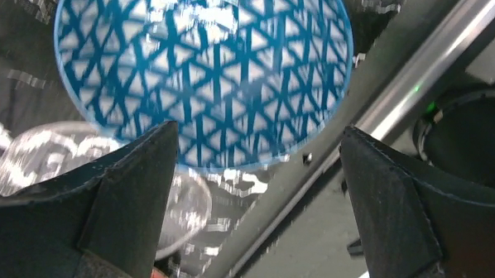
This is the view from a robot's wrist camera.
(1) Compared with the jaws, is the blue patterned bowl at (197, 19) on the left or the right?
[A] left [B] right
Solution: [A]
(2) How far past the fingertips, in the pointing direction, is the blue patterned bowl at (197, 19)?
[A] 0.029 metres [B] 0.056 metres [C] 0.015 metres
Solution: [B]
